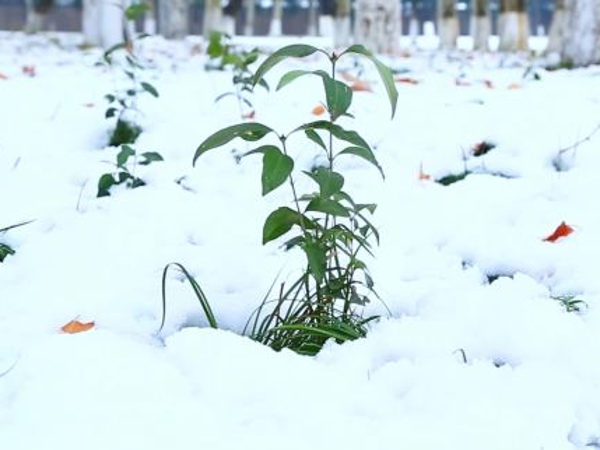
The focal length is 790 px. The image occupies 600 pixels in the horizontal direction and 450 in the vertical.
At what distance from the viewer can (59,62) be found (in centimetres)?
775

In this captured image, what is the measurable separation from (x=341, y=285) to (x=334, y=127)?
38 centimetres

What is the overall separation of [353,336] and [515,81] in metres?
4.56

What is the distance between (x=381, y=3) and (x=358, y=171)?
7.16 meters

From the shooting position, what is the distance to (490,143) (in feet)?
11.1

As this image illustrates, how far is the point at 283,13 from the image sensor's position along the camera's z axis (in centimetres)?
4120

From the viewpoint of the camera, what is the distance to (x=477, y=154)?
3.30 m

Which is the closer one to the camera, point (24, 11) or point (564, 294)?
point (564, 294)

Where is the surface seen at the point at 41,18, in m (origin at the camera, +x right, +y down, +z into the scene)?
(-6.84, -5.48, 21.54)

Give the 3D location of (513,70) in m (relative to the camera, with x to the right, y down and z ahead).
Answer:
(1.99, -1.44, 7.19)

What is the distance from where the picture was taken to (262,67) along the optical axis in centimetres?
150

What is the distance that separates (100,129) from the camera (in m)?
3.63

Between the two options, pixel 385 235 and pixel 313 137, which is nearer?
pixel 313 137

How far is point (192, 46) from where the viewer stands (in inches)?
508

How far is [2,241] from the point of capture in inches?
92.8

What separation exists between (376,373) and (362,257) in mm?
656

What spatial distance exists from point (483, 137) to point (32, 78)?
3449 mm

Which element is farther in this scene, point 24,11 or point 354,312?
point 24,11

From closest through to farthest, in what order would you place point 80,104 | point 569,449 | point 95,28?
point 569,449 < point 80,104 < point 95,28

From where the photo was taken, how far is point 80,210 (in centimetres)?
261

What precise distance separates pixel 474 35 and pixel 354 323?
50.0 feet

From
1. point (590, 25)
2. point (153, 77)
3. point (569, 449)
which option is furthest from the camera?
point (590, 25)

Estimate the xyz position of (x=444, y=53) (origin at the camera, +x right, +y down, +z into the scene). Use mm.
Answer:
(2173, -2585, 11751)
